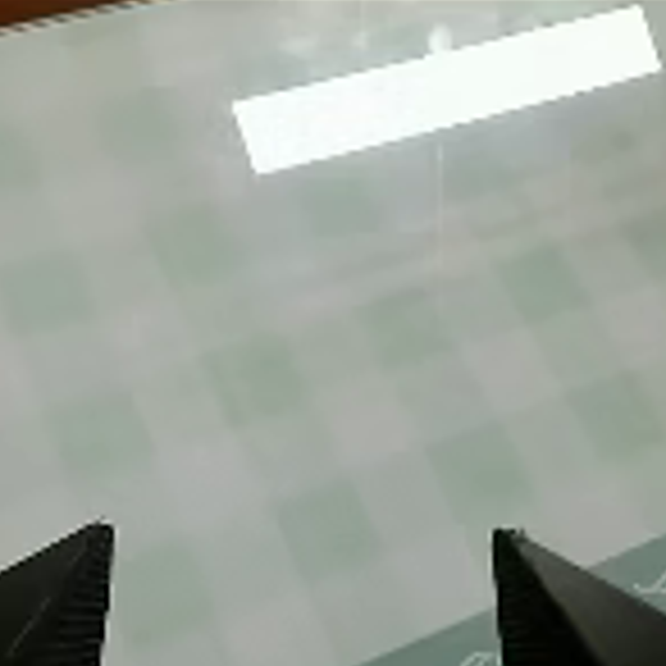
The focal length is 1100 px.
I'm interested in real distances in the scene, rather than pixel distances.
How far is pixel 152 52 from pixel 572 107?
0.231 m

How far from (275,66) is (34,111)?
131 millimetres

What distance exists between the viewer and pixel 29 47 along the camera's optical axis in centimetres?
58.2

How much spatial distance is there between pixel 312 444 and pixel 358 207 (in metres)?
0.135

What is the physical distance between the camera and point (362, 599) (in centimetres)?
45.8

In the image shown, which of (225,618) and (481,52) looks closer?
(225,618)

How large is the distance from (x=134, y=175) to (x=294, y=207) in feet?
0.266

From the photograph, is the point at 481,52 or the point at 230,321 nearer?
the point at 230,321

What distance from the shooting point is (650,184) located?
598 millimetres

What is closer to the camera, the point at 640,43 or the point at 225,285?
the point at 225,285

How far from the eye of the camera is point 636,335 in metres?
0.547

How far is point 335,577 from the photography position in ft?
1.514

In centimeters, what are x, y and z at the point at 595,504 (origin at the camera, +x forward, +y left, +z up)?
(49.7, -11.9, -7.8)

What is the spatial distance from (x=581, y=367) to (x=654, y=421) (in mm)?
43

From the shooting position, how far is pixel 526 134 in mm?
603

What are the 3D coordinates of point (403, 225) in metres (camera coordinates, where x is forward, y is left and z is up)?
(0.560, -0.036, 0.054)

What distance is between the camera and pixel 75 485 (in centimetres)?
46.5

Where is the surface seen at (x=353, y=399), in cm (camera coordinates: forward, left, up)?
(50.6, -0.9, -3.1)

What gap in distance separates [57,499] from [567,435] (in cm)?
23.4

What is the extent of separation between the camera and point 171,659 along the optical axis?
1.424ft

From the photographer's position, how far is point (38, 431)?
0.475 m
